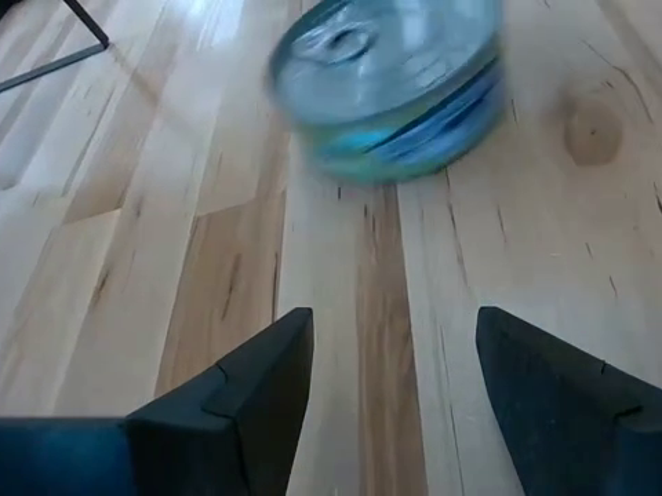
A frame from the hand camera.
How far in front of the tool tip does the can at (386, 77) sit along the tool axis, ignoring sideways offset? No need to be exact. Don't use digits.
Two inches
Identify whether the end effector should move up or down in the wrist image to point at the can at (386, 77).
Up
